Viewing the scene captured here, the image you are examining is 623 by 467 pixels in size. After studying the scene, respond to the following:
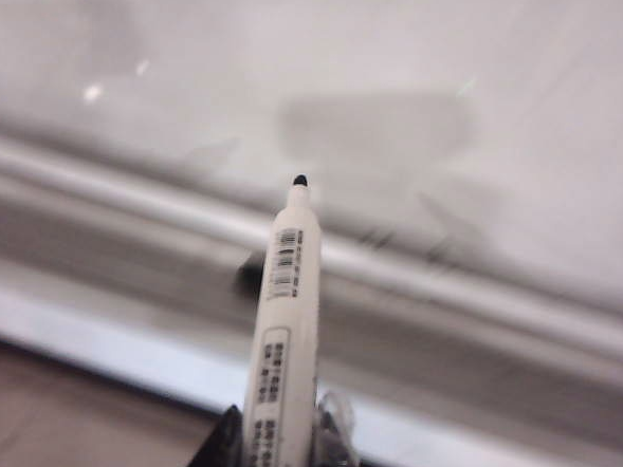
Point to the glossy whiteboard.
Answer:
(344, 60)

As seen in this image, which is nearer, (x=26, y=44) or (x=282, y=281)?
(x=282, y=281)

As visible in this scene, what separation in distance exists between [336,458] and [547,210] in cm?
18.0

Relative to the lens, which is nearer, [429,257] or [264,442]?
[264,442]

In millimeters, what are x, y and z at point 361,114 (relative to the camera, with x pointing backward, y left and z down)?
(-212, -22, -52)

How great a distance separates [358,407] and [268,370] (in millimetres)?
138

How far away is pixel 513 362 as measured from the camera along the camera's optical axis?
24.9cm

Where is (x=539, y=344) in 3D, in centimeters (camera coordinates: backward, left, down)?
(-25.9, -12.4, 6.0)

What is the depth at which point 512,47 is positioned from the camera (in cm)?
17.7

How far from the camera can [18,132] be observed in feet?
0.899

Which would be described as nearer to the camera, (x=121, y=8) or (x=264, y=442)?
(x=264, y=442)

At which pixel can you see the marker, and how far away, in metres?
[281, 324], 0.107 metres

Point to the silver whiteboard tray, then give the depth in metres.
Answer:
(480, 303), 0.265 metres

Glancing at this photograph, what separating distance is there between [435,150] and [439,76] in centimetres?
3.4

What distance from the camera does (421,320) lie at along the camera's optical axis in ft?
0.853

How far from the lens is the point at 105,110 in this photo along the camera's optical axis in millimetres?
248

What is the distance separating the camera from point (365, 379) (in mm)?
229

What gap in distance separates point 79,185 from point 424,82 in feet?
0.664

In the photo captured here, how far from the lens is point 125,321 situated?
239 millimetres

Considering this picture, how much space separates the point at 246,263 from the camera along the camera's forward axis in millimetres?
269
